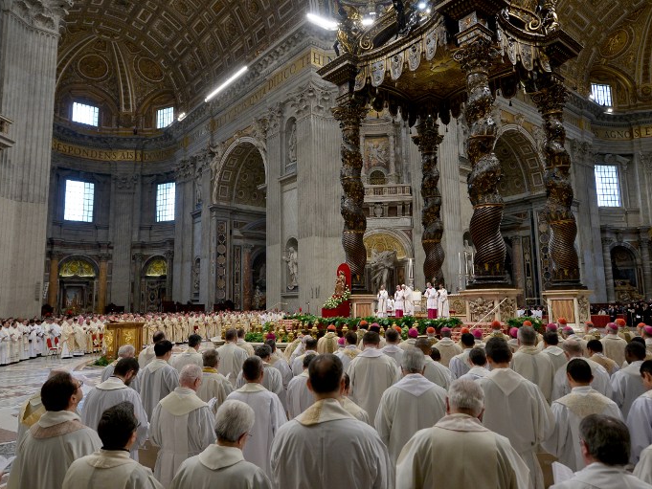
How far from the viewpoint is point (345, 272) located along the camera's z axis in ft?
38.5

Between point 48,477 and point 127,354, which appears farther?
point 127,354

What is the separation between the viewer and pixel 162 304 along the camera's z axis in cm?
3090

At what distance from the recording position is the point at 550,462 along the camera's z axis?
468 centimetres

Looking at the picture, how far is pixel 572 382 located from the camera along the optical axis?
11.3ft

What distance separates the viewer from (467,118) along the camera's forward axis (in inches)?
338

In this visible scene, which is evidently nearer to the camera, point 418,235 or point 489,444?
point 489,444

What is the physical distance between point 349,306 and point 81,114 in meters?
28.7

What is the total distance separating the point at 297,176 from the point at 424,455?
1898cm

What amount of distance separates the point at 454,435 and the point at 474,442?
9 centimetres

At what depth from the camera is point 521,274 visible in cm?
2572

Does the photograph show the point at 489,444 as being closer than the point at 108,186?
Yes

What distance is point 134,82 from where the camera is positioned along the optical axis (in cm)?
3307

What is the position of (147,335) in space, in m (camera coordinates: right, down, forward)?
(-6.09, 3.11, 16.97)

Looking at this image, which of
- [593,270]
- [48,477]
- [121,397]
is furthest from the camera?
[593,270]

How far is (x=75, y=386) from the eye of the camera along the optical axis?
8.89ft

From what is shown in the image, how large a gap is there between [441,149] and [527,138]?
7.61m

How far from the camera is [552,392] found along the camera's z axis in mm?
4804

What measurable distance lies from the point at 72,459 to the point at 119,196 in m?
32.8

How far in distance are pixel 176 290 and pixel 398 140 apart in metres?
16.3

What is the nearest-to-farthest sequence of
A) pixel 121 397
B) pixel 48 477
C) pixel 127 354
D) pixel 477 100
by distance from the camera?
pixel 48 477 < pixel 121 397 < pixel 127 354 < pixel 477 100

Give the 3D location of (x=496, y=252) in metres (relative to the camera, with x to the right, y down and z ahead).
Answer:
(2.94, 0.13, 8.47)

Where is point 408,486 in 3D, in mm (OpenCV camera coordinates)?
(370, 1087, 2210)
